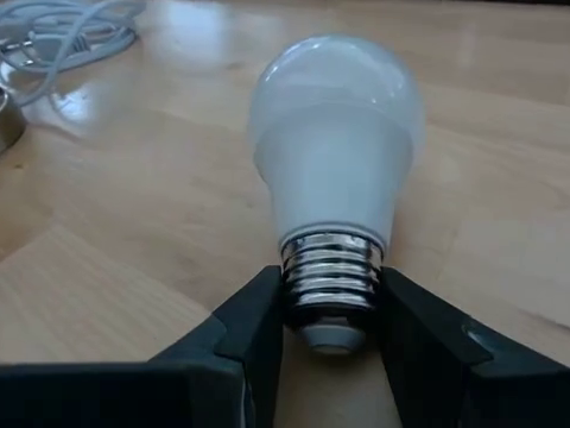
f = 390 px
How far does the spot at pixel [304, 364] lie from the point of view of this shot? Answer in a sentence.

In camera coordinates, the spot at pixel [304, 364] has a depth of 10.6 centimetres.

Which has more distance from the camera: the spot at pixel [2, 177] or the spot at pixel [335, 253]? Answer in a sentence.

In this photo, of the spot at pixel [335, 253] and the spot at pixel [2, 177], the more distant one is the spot at pixel [2, 177].

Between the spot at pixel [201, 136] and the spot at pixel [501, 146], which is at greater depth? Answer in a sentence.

Of the spot at pixel [201, 136] and the spot at pixel [501, 146], the one with the larger depth is the spot at pixel [201, 136].

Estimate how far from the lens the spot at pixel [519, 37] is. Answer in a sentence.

Along the camera's viewing axis, the spot at pixel [519, 37] is 26.2 centimetres out.

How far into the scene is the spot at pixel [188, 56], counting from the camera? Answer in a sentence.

Seen from the camera, the spot at pixel [188, 56] lies at a depth of 28.8 centimetres.

